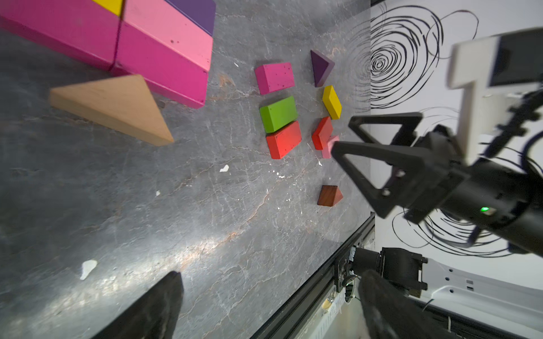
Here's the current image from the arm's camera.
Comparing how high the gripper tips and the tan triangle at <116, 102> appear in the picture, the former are lower.
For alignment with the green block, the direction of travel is right.
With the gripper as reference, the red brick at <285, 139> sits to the right.
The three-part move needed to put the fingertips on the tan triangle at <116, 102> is 0.082 m left, 0.073 m up and 0.044 m forward.
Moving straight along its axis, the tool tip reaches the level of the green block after 0.181 m.
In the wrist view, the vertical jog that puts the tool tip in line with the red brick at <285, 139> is 0.011 m up.
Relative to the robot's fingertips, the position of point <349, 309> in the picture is lower.
